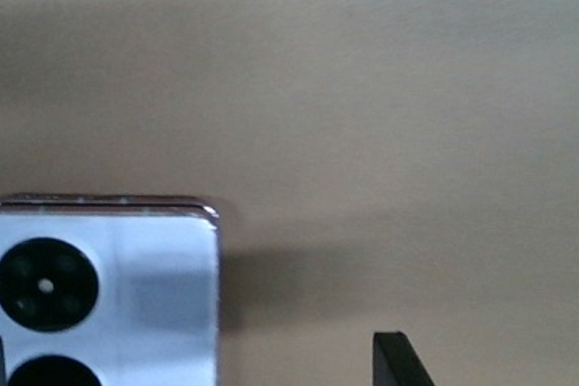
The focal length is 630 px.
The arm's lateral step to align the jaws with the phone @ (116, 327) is one inch to the left.
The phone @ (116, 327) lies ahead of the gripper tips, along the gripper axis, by one inch.
